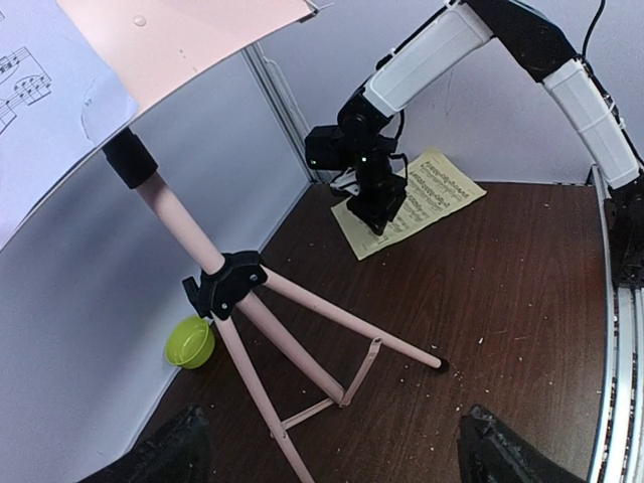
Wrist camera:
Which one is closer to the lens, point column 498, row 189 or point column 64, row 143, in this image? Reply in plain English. For point column 498, row 189 versus point column 64, row 143, closer to the camera is point column 64, row 143.
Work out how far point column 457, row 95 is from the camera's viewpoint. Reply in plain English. By my estimate, point column 457, row 95 is 61.5 cm from the camera.
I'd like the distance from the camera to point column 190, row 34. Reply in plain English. By my estimate, point column 190, row 34 is 16.1 cm from the camera.
